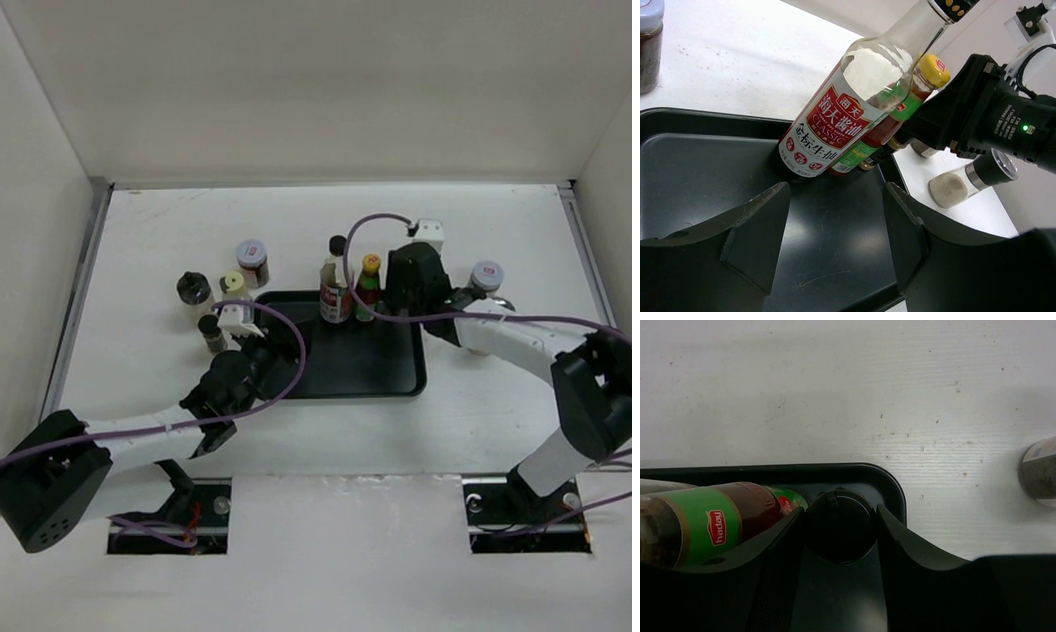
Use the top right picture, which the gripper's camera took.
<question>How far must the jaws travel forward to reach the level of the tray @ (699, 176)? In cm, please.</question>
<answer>approximately 6.3 cm</answer>
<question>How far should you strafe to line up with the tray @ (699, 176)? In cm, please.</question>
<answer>13.7 cm left</answer>
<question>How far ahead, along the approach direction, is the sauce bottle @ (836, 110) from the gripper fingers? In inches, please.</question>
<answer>approximately 3.4 in</answer>
